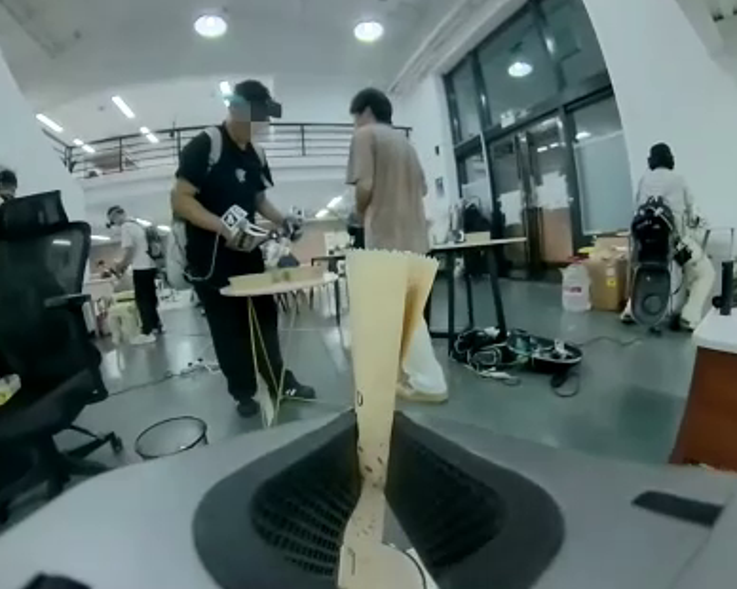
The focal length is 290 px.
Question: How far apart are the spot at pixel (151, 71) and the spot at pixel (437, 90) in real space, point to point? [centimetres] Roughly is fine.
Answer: 618 cm.

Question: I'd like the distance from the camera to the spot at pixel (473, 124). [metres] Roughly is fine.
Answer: 4.89 m.

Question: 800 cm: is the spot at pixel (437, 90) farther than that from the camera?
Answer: Nope.

